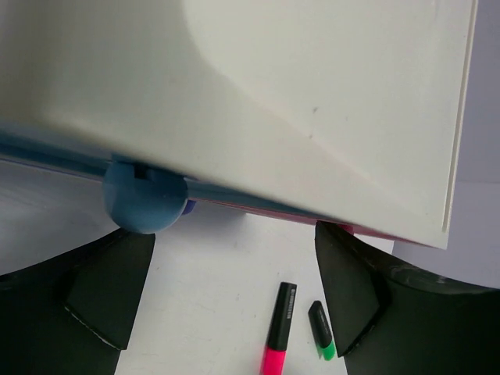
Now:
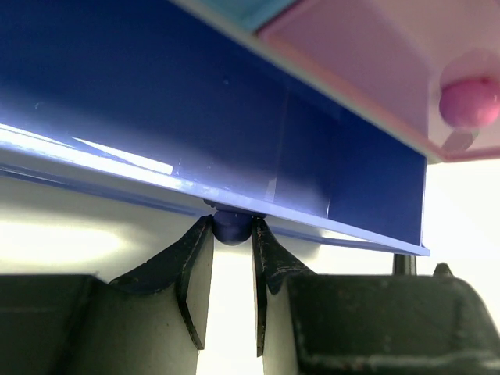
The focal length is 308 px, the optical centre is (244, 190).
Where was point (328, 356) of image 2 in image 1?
on the gripper
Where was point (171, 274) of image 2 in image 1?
on the gripper
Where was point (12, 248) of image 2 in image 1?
out of view
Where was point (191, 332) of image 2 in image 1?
on the gripper
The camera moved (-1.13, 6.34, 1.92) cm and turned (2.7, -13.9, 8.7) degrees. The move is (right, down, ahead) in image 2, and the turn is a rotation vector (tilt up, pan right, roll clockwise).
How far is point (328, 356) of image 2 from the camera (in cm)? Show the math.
In image 1: it moves with the camera, so can't triangulate
Depth by eye ≈ 3.0 cm
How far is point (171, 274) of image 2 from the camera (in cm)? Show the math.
In image 1: it moves with the camera, so can't triangulate
Depth by eye ≈ 7.9 cm
